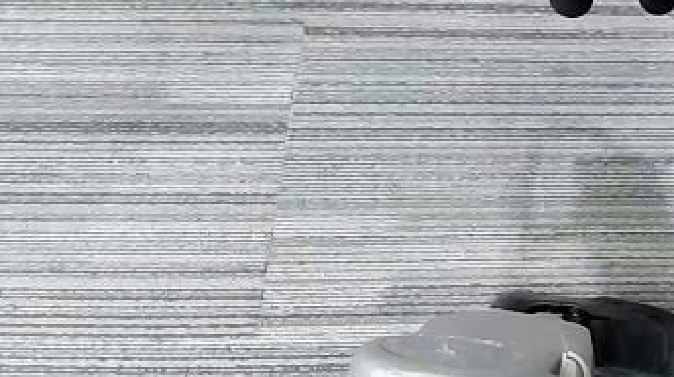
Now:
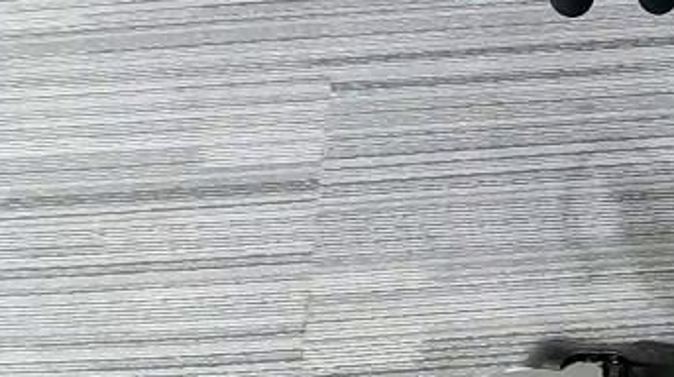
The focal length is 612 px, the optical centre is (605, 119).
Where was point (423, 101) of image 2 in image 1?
[398, 52]
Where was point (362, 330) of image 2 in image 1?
[325, 274]
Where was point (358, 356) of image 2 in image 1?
[319, 298]
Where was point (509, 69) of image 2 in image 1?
[487, 27]
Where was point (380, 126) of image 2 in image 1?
[351, 74]
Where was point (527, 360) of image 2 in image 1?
[488, 310]
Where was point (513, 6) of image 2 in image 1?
out of view
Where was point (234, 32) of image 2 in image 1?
out of view
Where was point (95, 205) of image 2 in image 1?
[52, 133]
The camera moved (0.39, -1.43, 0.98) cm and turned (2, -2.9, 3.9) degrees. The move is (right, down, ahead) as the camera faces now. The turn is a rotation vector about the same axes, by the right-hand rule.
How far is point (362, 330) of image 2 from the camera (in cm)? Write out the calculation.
Match in image 1: (325, 274)
Lens distortion: small
Without the rotation = (325, 274) rotated by (-2, 2.9, -3.9) degrees = (371, 311)
Shift in y = 311 - 330 = -19 px
Pixels from centre = 311 - 119 = 192 px
Depth = (focal length * move down - pixels from centre * move ahead) / shift = (612 * (-1.43) - 192 * 0.98) / (-19) = (-875.16 - 188.16) / (-19) = -1063.32 / (-19) = 56.0 cm
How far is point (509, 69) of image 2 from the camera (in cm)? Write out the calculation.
Match in image 1: (487, 27)
Lens distortion: small
Without the rotation = (487, 27) rotated by (-2, 2.9, -3.9) degrees = (514, 56)
Shift in y = 56 - 69 = -13 px
Pixels from centre = 56 - 119 = -63 px
Depth = (focal length * move down - pixels from centre * move ahead) / shift = (612 * (-1.43) - (-63) * 0.98) / (-13) = (-875.16 - (-61.74)) / (-13) = -813.42 / (-13) = 62.6 cm
